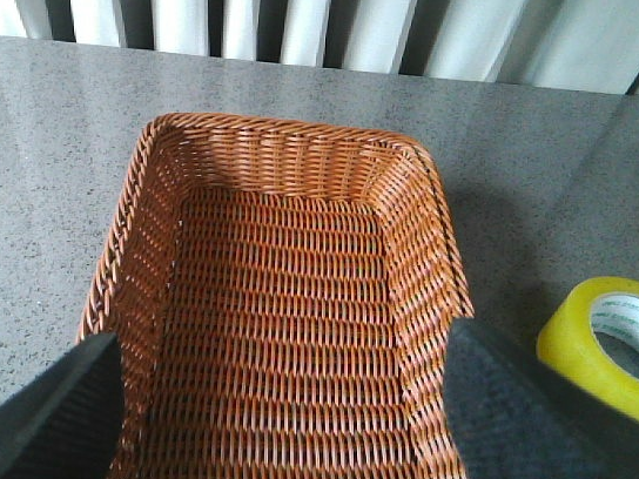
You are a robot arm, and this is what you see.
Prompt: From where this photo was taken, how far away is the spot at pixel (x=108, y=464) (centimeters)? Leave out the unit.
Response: 10.1

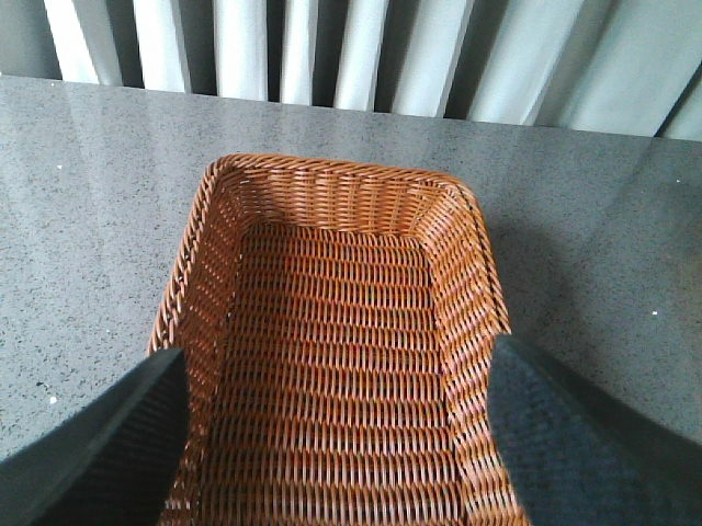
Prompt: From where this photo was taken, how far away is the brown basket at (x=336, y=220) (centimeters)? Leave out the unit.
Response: 51.4

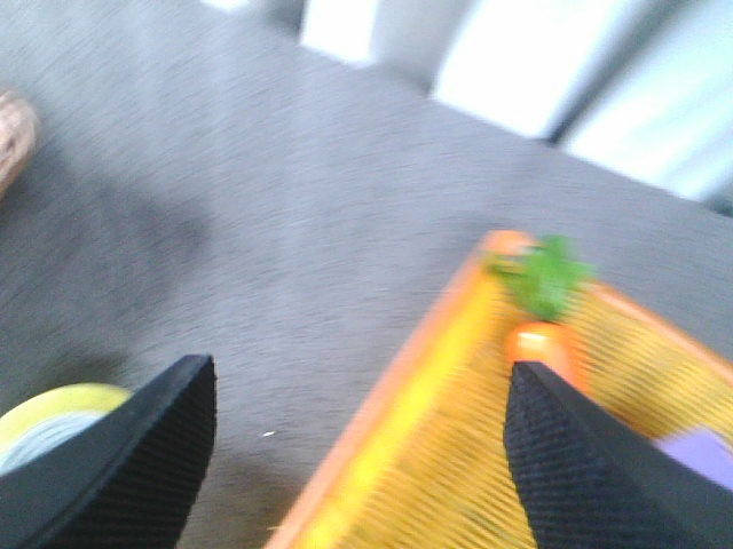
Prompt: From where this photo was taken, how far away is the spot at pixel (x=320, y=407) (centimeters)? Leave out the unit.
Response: 38.2

